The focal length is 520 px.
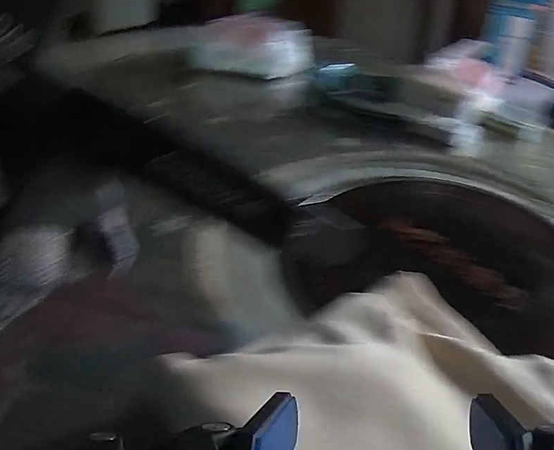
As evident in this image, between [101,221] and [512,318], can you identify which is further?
[512,318]

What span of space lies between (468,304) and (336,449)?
0.15 metres

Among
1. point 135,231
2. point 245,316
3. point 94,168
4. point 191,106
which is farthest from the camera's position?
point 191,106

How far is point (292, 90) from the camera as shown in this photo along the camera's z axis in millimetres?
609

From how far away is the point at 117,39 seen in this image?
3816mm

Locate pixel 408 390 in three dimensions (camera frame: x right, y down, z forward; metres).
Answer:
(0.056, 0.071, 0.211)

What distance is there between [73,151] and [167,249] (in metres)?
0.17

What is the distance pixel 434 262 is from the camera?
1.096 feet

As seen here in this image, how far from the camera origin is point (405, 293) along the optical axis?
288 millimetres

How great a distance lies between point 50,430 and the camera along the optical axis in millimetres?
208

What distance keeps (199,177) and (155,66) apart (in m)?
0.59

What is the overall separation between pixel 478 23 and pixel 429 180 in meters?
2.40

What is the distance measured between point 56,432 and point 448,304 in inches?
9.00

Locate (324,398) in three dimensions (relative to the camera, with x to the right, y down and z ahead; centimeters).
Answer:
(1.8, 7.1, 20.3)

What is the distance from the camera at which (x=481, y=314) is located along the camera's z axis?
290 millimetres

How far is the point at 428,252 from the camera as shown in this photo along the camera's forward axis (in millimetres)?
343

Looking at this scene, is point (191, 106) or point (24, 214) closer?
point (24, 214)

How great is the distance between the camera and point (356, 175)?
0.43 meters

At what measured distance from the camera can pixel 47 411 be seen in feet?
0.71

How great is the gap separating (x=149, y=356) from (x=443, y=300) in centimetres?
17.3

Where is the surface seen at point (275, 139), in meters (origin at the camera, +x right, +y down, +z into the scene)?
(-0.002, -0.080, 0.483)

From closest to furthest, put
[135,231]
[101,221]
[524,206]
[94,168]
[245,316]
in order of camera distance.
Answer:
[94,168] < [101,221] < [245,316] < [135,231] < [524,206]
